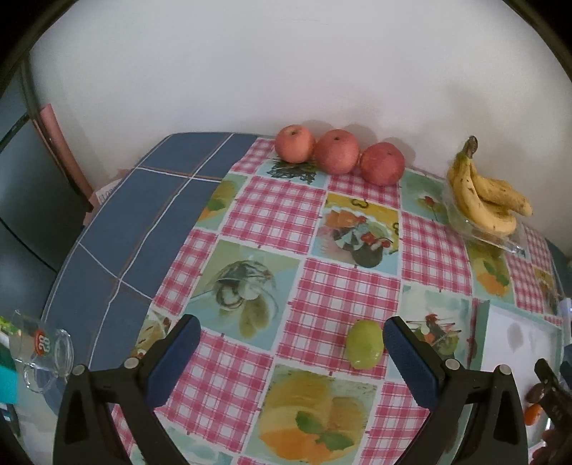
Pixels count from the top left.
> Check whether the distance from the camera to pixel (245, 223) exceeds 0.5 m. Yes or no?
no
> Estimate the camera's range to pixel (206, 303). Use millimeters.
248 mm
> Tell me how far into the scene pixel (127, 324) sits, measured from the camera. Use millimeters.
227 mm
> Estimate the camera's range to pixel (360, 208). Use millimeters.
316 mm
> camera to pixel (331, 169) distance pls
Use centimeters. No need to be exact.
34 cm
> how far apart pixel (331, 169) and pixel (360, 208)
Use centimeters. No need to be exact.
8 cm
